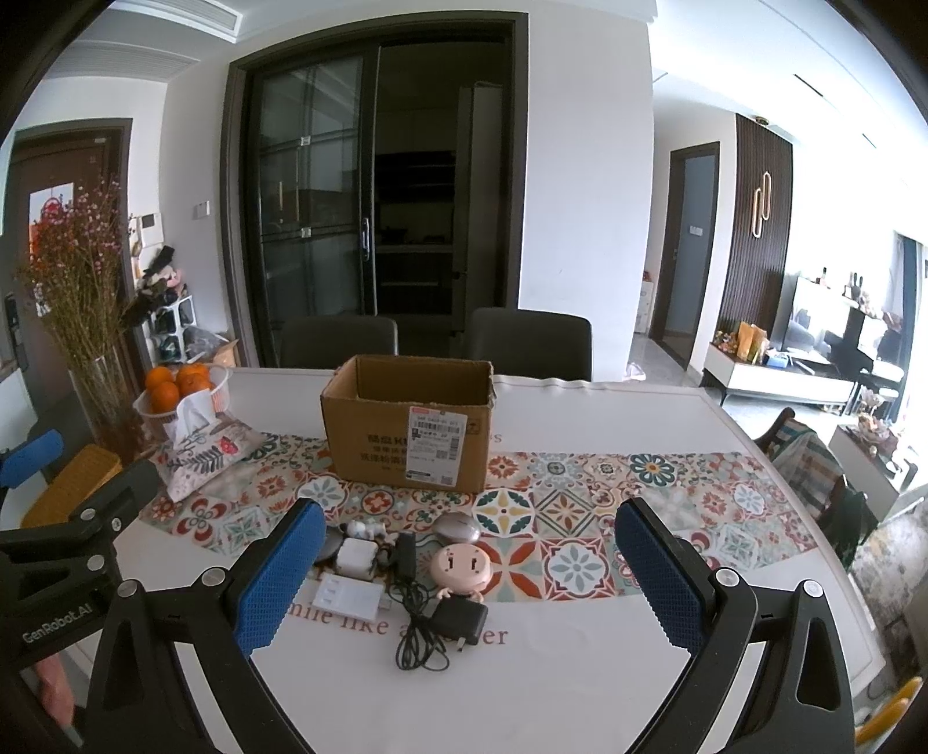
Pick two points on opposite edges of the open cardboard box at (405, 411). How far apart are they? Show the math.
Real span: about 20.9 cm
Edges: (399, 485), (411, 356)
Span in pixels = sqrt((411 - 399)^2 + (485 - 356)^2) = 130 px
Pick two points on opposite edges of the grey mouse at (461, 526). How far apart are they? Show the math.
Real span: about 6.1 cm
Edges: (431, 527), (479, 526)
Span in pixels = sqrt((479 - 431)^2 + (527 - 526)^2) = 48 px
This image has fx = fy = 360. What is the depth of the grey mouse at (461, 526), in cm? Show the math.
Distance = focal length * real span / span in pixels = 360 * 6.1 / 48 = 45.8 cm
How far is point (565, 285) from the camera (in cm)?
155.6
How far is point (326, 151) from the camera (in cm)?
134.7
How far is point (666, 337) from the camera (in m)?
3.472
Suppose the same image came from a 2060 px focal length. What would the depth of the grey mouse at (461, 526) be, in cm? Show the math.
Distance = focal length * real span / span in pixels = 2060 * 6.1 / 48 = 261.8 cm
